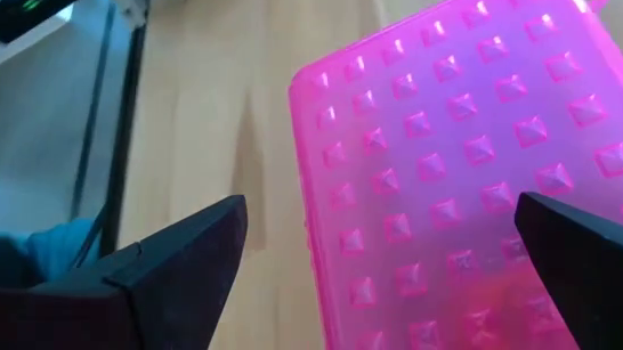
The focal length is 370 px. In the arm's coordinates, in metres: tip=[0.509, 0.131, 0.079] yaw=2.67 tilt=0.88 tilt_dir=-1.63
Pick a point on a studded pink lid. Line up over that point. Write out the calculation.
Studded pink lid: pixel (484, 104)
Spot straight below the gripper: (413, 226)
Gap right in the picture ≈ 0.030 m
Gap up in the picture ≈ 0.041 m
Picture right, in the arm's axes = (cos(yaw), sin(yaw)) = (cos(2.67), sin(2.67)) = (-0.891, 0.454)
Picture up, in the arm's axes = (-sin(yaw), cos(yaw)) = (-0.454, -0.891)
Move = gap right × picture right + gap up × picture up = 0.030 × (-0.891, 0.454) + 0.041 × (-0.454, -0.891) = (-0.045, -0.023) m
New position = tip + move = (0.509, 0.131) + (-0.045, -0.023) = (0.464, 0.108) m
Length of the move = √((-0.045)² + (-0.023)²) = 0.051 m
Lined up before moving (within 0.02 m)? 0.051 ≥ 0.02, so no
